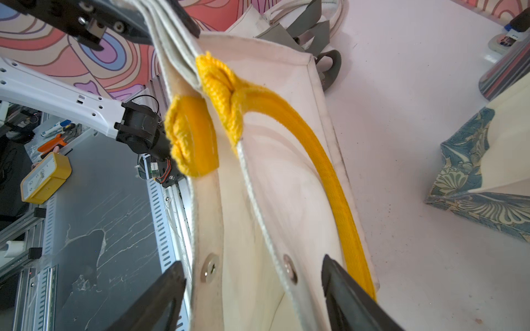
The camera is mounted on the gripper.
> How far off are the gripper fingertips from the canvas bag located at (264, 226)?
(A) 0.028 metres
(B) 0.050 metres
A
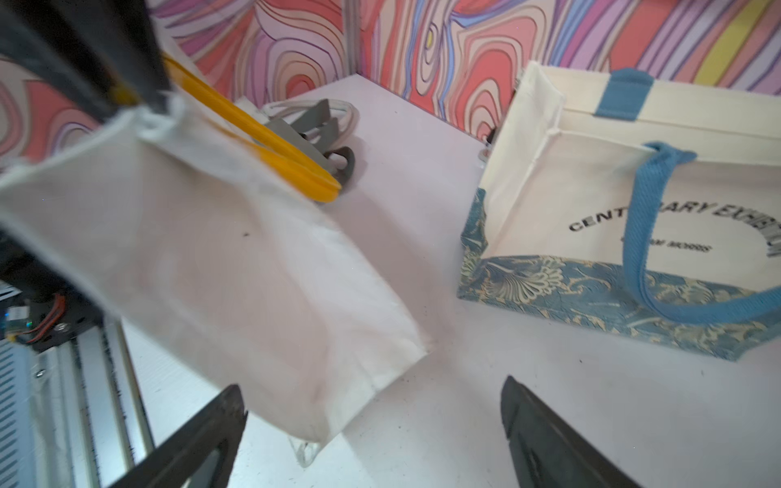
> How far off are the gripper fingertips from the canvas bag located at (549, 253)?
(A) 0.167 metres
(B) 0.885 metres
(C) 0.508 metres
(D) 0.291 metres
D
